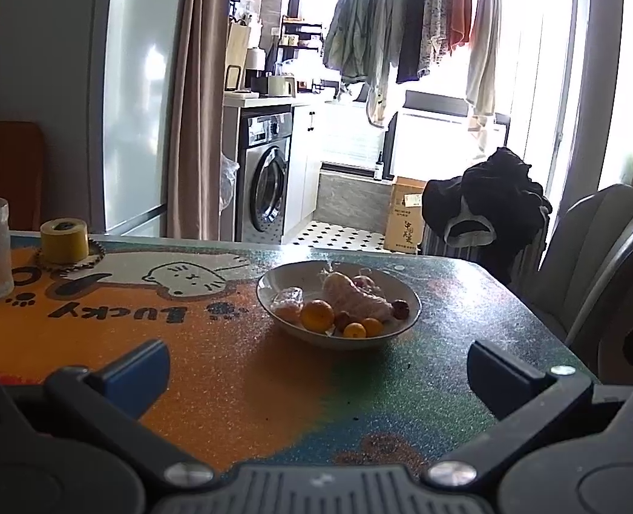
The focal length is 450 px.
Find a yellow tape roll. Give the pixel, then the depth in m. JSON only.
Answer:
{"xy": [65, 241], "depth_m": 0.616}

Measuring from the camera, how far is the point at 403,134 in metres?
2.98

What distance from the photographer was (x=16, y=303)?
496 millimetres

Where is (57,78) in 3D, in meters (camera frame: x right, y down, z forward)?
(-0.718, -0.484, 1.019)

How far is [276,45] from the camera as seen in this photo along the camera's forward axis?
2.88 m

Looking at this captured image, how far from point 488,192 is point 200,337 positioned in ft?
3.90

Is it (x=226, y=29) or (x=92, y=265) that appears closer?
(x=92, y=265)

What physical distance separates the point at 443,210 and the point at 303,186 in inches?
58.13

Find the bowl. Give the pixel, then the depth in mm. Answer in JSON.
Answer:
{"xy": [337, 311], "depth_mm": 558}

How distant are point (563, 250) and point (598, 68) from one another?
63.4 centimetres

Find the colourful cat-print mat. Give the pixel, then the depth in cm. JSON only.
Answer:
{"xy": [230, 377], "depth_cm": 44.3}

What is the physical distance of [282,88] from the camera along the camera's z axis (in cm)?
221.9

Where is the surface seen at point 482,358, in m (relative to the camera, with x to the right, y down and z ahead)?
(0.049, 0.030, 0.125)

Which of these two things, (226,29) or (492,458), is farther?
(226,29)

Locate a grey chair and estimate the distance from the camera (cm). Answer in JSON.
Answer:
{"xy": [599, 250], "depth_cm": 108.6}

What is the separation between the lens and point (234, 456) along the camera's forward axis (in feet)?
1.13

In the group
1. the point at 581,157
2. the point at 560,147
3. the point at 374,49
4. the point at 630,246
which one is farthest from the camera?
the point at 374,49

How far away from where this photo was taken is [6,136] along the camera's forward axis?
1.03 metres

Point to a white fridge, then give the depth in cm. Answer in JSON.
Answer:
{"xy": [85, 75], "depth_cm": 99.9}

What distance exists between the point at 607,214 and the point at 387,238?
5.965 feet

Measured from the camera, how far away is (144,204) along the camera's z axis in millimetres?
1317

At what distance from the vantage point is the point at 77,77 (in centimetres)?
100.6
